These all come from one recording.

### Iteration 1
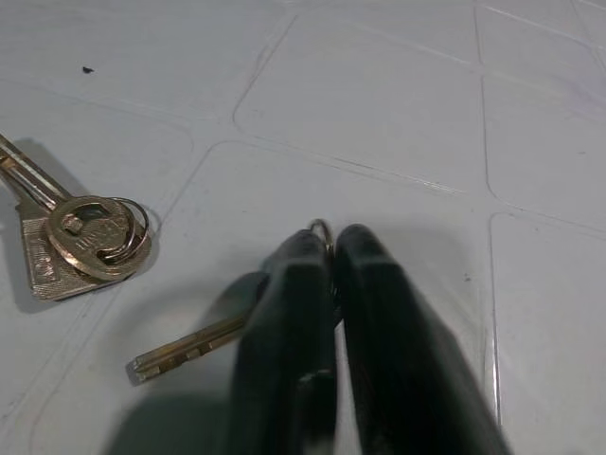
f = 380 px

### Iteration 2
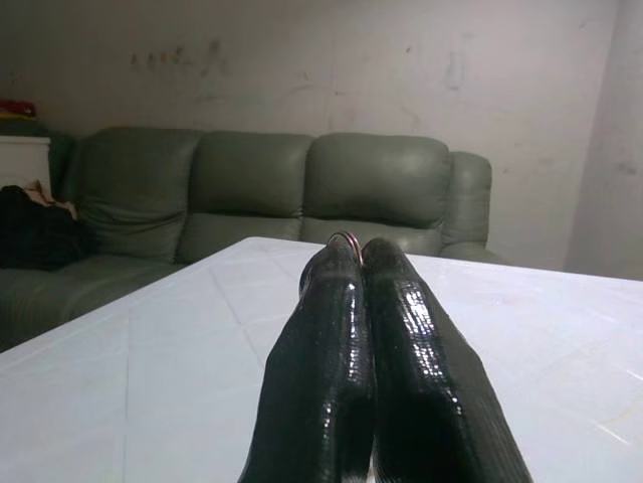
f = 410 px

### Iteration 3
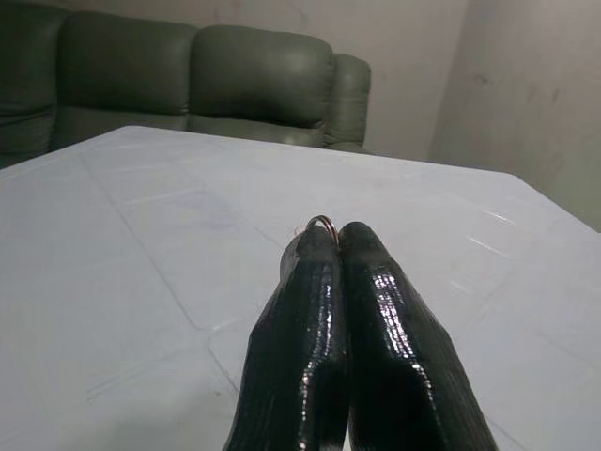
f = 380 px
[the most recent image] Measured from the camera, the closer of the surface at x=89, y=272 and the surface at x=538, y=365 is the surface at x=538, y=365.
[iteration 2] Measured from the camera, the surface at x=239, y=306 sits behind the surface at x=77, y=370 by 14.9cm.
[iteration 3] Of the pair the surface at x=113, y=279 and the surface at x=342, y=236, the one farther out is the surface at x=113, y=279.
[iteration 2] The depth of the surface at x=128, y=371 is 34.8cm.
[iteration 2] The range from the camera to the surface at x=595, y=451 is 27.8cm.
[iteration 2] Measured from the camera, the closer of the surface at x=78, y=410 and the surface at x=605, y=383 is the surface at x=78, y=410.
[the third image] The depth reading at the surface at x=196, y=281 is 29.4cm.
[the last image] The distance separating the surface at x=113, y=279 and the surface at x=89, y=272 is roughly 2.1cm.
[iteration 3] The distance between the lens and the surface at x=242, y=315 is 26.3cm.
